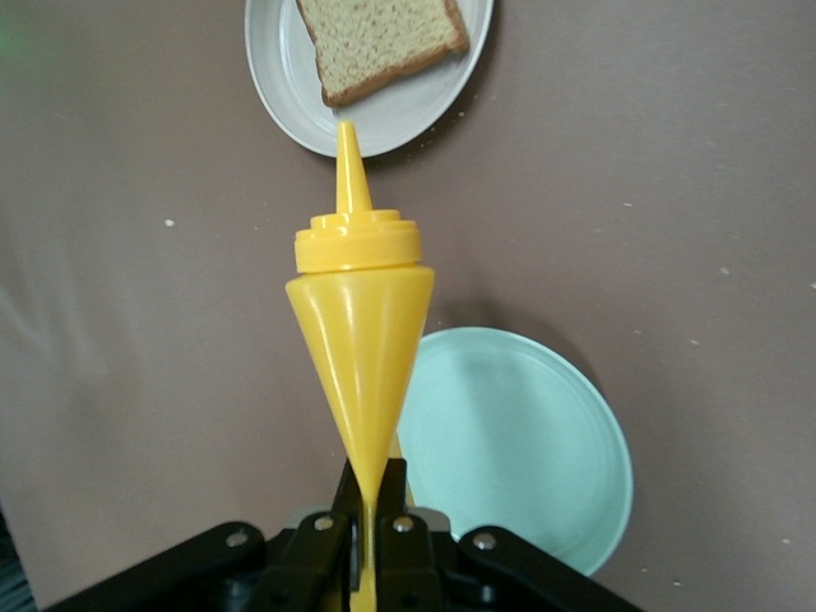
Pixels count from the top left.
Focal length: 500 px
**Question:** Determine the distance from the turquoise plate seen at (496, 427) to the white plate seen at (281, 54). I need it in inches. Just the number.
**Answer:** 13.2

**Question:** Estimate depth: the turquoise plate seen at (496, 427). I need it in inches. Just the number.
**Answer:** 14.3

